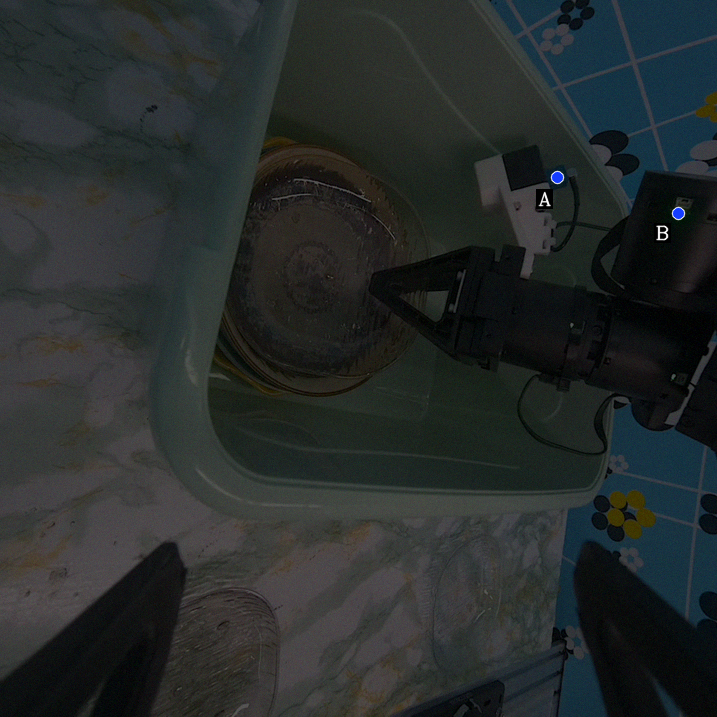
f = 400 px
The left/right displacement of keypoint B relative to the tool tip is 0.16 m to the right.
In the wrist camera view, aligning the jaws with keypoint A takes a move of 0.13 m to the right and 0.05 m up.
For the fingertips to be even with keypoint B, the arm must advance 0.16 m.
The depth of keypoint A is 0.28 m.
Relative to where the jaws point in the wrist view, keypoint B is 0.04 m up.
